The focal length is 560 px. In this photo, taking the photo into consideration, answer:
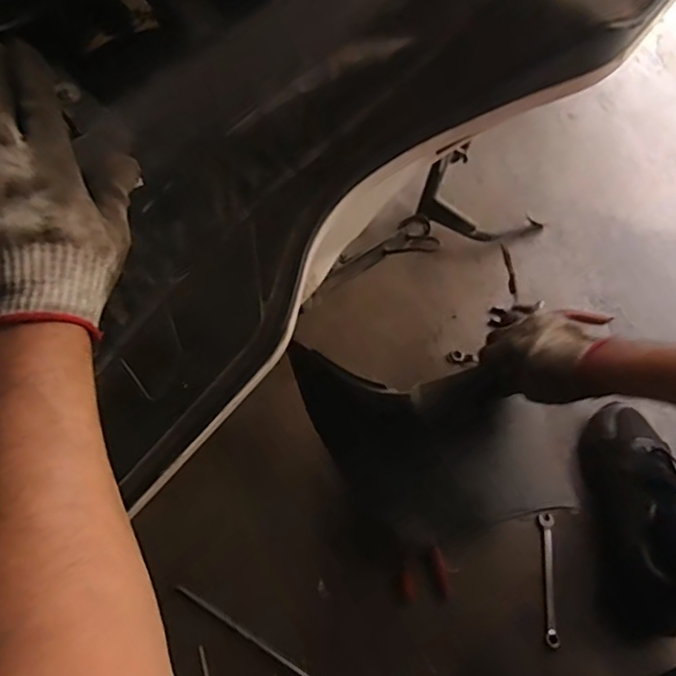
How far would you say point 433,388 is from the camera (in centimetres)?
61.5

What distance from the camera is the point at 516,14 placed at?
51.0 centimetres

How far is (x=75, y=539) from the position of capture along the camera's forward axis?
0.252 metres

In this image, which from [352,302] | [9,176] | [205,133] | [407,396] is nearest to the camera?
[9,176]

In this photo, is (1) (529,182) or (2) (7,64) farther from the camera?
(1) (529,182)

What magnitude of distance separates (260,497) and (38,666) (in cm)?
54.2

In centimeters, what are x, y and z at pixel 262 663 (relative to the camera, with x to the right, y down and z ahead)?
(-9.0, 38.5, 66.1)

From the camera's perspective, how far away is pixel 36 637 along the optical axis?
217mm

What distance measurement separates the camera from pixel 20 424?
274 mm

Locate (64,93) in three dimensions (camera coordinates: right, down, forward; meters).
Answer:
(-0.181, -0.162, 0.369)

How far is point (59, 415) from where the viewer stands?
11.11 inches

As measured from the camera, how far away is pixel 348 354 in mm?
835

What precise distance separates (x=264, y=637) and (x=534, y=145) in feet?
3.141

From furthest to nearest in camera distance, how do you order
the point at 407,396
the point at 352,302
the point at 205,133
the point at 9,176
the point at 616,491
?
the point at 352,302
the point at 616,491
the point at 407,396
the point at 205,133
the point at 9,176

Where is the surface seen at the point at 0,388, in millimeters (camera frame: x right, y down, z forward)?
(-172, 26, 285)

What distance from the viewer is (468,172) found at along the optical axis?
3.424 ft

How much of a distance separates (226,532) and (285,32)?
59.4cm

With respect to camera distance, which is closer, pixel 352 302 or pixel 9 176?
pixel 9 176

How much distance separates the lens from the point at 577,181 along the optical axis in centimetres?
103.8

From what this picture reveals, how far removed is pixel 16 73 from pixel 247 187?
8.07 inches

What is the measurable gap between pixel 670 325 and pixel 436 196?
43.7 centimetres

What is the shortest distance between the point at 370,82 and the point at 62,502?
43.5cm

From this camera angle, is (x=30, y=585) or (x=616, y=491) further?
(x=616, y=491)
